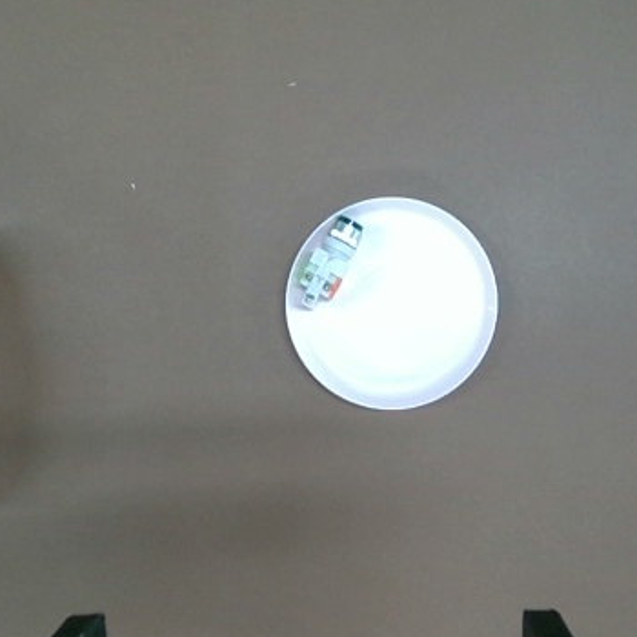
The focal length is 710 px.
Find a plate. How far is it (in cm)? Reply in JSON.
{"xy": [403, 333], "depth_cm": 63.1}
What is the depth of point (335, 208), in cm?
62.5
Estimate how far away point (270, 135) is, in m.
0.621
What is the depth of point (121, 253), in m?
0.632
